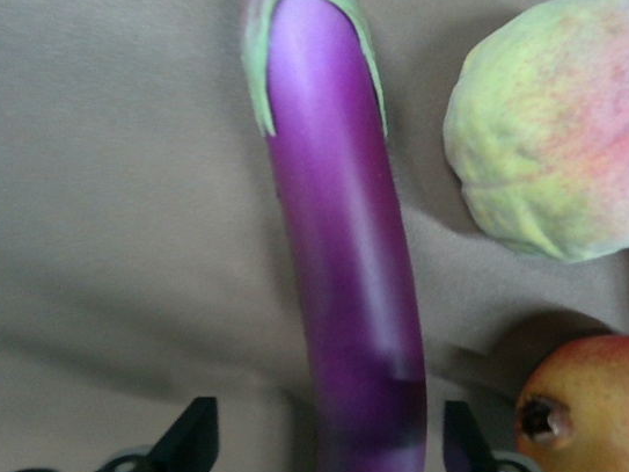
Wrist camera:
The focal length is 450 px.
1. During a left-to-right gripper sweep in the camera's view, is the pinkish peach-like fruit @ (585, 123) reached after or before the gripper's present spot?
after
2. From the camera's view, is it false that the pinkish peach-like fruit @ (585, 123) is to the left of the gripper?
yes
